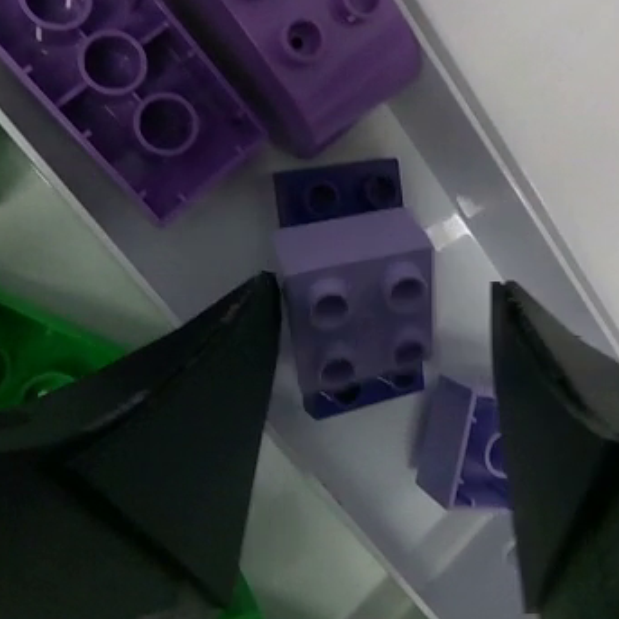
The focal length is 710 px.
(1) Sideways adjustment for the lilac lego at 358,311 (cm)?
Solution: 0.5 left
